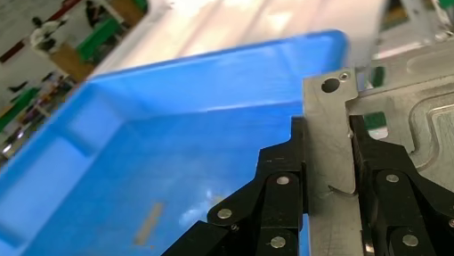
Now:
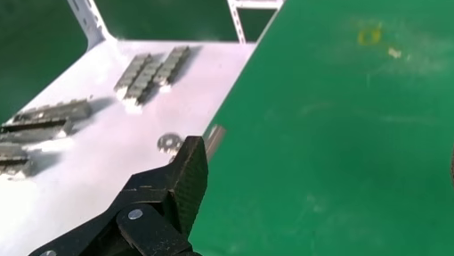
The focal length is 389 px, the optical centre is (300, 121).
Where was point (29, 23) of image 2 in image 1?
hidden
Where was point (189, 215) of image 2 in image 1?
on the gripper
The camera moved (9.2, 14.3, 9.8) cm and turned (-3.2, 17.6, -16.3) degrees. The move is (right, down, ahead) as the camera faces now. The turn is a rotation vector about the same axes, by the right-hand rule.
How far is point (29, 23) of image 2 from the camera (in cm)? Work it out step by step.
Match in image 1: hidden, so can't triangulate
Depth by eye ≈ 265.0 cm
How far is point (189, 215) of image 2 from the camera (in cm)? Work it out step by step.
Match in image 1: it moves with the camera, so can't triangulate
Depth by eye ≈ 13.1 cm
